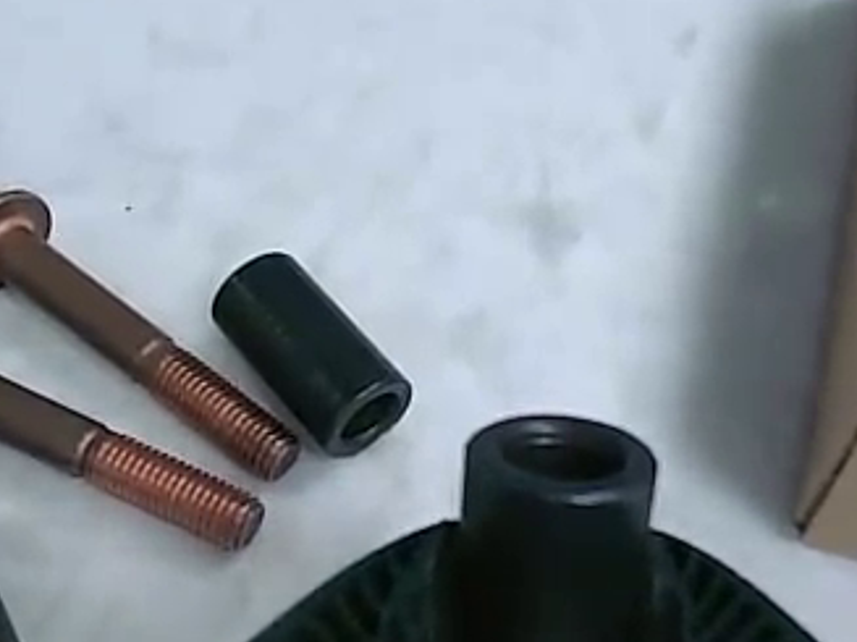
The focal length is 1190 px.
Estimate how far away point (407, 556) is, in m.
0.124
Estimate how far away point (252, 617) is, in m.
0.174
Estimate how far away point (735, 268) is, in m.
0.209
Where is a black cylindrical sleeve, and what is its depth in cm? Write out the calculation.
Position in the image: (554, 630)
Edges: (441, 591), (634, 629)
Apparent span = sqrt((634 - 441)^2 + (629 - 591)^2) = 197 px
True span ≈ 2.0 cm
Depth = focal length * true span / apparent span = 1190 * 2.0 / 197 = 12.1 cm
